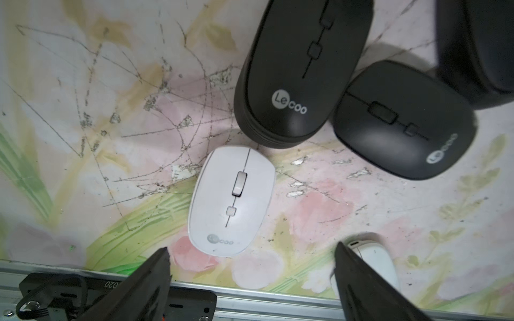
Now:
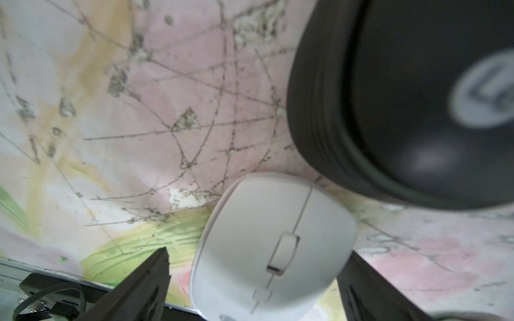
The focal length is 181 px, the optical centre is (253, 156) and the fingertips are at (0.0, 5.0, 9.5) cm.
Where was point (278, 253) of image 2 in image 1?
[237, 184]
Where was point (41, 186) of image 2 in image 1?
[77, 175]
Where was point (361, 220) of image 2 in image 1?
[283, 173]
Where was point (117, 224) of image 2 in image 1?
[129, 200]
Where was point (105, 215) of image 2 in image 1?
[122, 193]
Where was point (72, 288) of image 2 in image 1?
[73, 276]
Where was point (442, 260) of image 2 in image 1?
[331, 195]
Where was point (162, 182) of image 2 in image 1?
[168, 161]
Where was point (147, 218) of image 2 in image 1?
[154, 191]
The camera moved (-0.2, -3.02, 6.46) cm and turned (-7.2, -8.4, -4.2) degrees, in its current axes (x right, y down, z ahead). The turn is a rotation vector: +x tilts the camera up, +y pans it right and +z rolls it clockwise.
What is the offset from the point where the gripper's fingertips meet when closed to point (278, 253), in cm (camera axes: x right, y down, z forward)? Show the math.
In image 1: (237, 184)
Lens distortion: small
With the camera's turn undone = (237, 184) rotated by (7.2, 8.4, 4.2) degrees = (262, 161)
Disparity in y = 161 - 253 = -92 px
Pixels from centre = 161 - 156 = 5 px
Depth = (focal length * move down - pixels from centre * move ahead) / disparity = (181 * (-3.02) - 5 * 6.46) / (-92) = (-546.62 - 32.3) / (-92) = -578.92 / (-92) = 6.3 cm
Right of the camera ≈ 0.9 cm
Down from the camera ≈ 3.2 cm
From the fingertips = (right, down, depth) - fingertips = (0.9, 3.2, 6.3) - (0.0, 5.0, 9.5) = (0.9, -1.8, -3.2) cm
Would the fingertips close on that exact spot? no
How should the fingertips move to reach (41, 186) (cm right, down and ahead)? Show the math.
In image 1: (77, 175)
Lens distortion: small
With the camera's turn undone = (77, 175) rotated by (7.2, 8.4, 4.2) degrees = (123, 141)
Disparity in x = 123 - 41 = 82 px
Pixels from centre = 123 - 253 = -130 px
Depth = (focal length * move right - pixels from centre * move ahead) / disparity = (181 * (-0.2) - (-130) * 6.46) / 82 = (-36.2 - (-839.8)) / 82 = 803.6 / 82 = 9.8 cm
Right of the camera = (x - centre x) * depth / focal length = (41 - 253) * 9.8 / 181 = -11.5 cm
Down from the camera = (y - centre y) * depth / focal length = (186 - 156) * 9.8 / 181 = 1.6 cm
From the fingertips = (right, down, depth) - fingertips = (-11.5, 1.6, 9.8) - (0.0, 5.0, 9.5) = (-11.5, -3.4, 0.3) cm
Would the fingertips close on that exact spot? no
